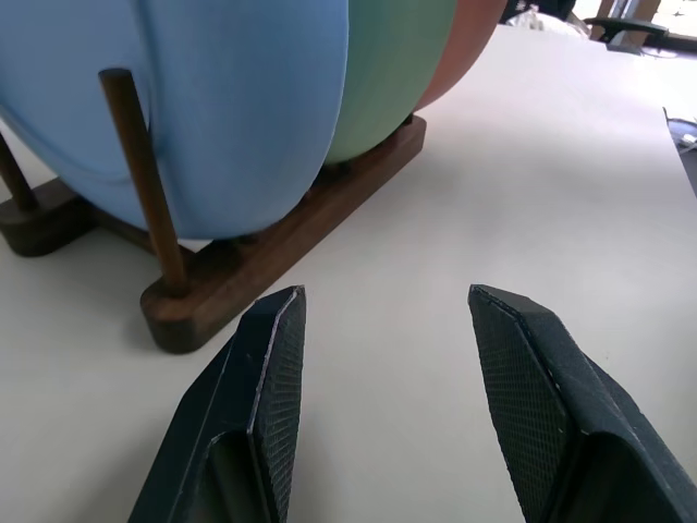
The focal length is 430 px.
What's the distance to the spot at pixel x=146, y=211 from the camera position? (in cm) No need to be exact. 13 centimeters.
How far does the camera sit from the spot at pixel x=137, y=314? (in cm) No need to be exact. 17 centimeters.
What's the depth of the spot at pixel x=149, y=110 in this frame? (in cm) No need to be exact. 12 centimeters.
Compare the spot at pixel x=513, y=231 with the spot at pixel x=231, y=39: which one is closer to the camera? The spot at pixel x=231, y=39.
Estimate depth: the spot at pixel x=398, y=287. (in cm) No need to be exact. 19 centimeters.
